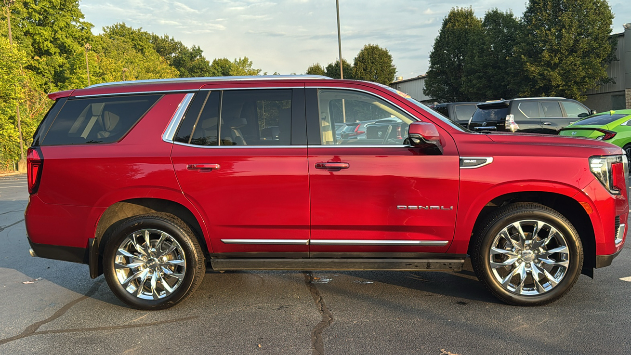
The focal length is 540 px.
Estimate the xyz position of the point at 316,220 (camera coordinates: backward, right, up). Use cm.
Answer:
(-438, 1, -35)

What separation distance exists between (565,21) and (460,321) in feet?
119

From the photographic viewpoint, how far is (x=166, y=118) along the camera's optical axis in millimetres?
4581

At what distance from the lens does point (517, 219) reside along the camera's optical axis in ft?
14.3

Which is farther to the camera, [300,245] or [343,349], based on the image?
[300,245]

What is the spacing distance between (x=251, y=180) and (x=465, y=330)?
2.02m

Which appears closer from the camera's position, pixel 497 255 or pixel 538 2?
pixel 497 255

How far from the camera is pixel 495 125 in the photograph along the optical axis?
15.0m

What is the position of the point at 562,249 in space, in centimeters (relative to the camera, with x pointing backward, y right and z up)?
(-436, 201, -59)

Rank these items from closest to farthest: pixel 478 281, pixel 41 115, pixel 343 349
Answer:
pixel 343 349 < pixel 478 281 < pixel 41 115

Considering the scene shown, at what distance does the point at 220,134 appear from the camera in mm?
4536

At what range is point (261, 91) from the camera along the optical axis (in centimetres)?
459

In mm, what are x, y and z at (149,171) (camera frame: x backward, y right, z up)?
(-4454, -1386, 47)

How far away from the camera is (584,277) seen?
5.29 metres

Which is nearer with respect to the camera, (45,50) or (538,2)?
(538,2)

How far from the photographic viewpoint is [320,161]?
4.33m

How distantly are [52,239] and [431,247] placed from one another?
3.26 m

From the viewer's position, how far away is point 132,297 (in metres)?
4.56

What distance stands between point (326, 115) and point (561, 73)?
35180 mm

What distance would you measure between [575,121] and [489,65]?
28.9m

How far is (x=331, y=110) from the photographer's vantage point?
451 cm

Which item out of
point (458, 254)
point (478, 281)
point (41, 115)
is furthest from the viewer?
point (41, 115)

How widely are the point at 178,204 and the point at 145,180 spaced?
350mm
